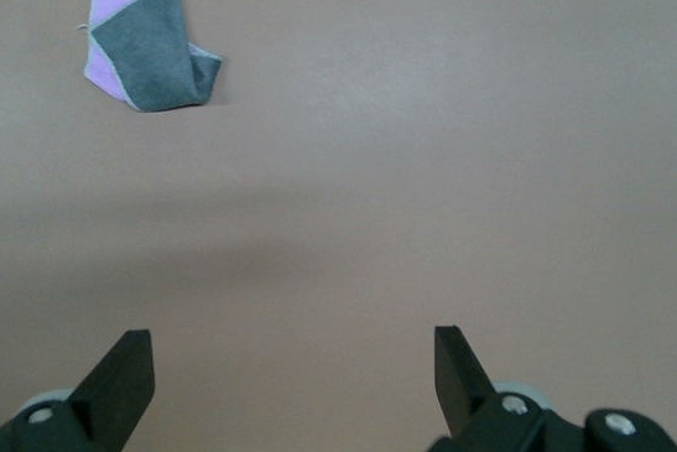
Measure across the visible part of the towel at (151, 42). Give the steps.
Physical size ~ 15.7 cm
Edge pixels: (87, 32), (209, 52)
Apparent size = sqrt((209 - 87)**2 + (52 - 32)**2) = 124 px
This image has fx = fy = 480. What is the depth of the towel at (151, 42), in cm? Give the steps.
Depth = focal length * physical size / apparent size = 480 * 15.7 / 124 = 60.8 cm
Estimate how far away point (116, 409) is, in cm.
12.4
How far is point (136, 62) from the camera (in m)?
0.608
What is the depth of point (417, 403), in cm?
65.1
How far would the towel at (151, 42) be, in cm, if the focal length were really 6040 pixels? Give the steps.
Depth = focal length * physical size / apparent size = 6040 * 15.7 / 124 = 764.7 cm
